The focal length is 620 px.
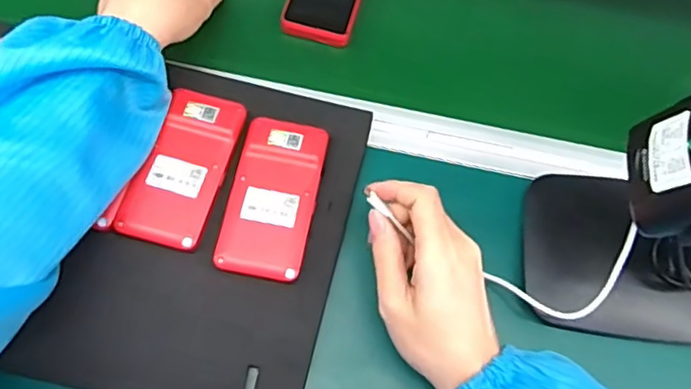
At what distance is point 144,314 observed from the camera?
44.2cm

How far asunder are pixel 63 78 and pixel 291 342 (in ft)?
0.774

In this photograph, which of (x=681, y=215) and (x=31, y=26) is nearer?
(x=681, y=215)

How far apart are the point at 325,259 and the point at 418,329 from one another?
98 mm

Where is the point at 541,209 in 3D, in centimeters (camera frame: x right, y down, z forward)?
(16.0, 1.0, 50.3)

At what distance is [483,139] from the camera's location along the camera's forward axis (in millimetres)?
525

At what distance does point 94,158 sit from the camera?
414 millimetres

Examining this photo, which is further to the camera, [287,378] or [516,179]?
[516,179]

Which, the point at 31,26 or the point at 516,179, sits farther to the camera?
the point at 516,179

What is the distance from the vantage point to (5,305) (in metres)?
0.356

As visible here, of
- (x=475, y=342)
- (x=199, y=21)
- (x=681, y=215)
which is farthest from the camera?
(x=199, y=21)

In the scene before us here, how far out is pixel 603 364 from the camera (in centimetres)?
52.0

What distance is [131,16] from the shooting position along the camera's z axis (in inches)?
17.46

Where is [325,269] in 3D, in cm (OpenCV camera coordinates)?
(-1.4, 5.4, 47.6)

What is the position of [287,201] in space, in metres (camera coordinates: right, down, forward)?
(-0.042, 0.003, 0.469)

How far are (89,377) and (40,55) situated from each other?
0.209 metres

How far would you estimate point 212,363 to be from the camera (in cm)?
44.5

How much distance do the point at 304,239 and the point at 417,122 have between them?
0.147m

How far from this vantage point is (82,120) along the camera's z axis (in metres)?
0.409

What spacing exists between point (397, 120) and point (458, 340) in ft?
0.652

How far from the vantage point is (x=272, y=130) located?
19.05 inches

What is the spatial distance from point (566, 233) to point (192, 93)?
31.9 cm

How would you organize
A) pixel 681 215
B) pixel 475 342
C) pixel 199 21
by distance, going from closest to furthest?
1. pixel 681 215
2. pixel 475 342
3. pixel 199 21
